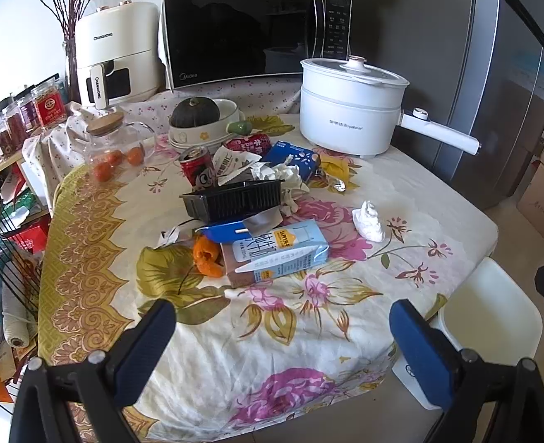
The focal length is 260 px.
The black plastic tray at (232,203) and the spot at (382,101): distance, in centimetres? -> ~34.5 cm
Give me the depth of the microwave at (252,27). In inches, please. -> ~17.7 in
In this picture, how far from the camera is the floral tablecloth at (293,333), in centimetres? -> ~24.8 cm
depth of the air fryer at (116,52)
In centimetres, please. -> ~43.8 cm
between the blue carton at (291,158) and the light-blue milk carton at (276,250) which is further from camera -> the blue carton
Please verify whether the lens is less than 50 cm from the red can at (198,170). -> yep
